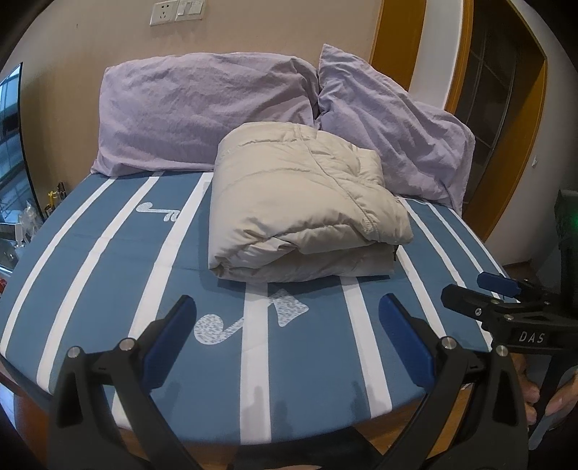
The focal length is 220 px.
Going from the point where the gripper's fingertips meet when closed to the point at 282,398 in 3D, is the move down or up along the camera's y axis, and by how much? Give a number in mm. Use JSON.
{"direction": "down", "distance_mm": 124}

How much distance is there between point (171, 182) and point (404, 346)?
1.672ft

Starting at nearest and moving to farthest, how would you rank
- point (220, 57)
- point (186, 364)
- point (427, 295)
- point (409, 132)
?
point (186, 364), point (427, 295), point (220, 57), point (409, 132)

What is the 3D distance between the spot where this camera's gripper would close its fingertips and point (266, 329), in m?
0.13

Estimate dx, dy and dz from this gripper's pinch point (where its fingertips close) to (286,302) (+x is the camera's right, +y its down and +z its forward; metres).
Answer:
(-0.002, 0.048, 0.137)

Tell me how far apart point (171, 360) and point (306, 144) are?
0.34m

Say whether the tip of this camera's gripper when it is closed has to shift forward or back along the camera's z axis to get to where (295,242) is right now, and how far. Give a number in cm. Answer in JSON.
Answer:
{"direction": "forward", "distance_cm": 9.7}

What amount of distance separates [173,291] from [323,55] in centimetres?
64.4

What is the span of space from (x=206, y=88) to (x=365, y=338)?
567 mm

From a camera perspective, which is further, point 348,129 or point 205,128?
point 348,129

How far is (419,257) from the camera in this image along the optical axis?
384 mm

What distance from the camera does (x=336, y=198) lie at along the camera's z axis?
0.25 m

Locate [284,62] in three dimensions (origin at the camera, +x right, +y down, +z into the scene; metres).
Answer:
(-0.009, -0.427, 0.422)

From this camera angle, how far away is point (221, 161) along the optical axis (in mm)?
324

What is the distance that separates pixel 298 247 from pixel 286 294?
7.9cm

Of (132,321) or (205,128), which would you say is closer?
(132,321)

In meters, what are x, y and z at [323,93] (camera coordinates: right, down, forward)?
(0.095, -0.379, 0.496)

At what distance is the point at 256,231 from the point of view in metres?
0.23

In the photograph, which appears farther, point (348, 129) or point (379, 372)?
point (348, 129)

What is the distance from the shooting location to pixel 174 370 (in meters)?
0.17

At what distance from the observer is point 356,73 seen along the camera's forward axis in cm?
45.0

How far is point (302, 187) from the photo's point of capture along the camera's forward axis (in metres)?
0.25

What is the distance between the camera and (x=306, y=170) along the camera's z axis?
28.3 centimetres

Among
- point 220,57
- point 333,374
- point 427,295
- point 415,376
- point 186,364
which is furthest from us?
point 220,57

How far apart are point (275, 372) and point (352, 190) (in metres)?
0.23

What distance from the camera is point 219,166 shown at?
320 mm

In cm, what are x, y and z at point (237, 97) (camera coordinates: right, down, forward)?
(-11.7, -32.1, 43.2)
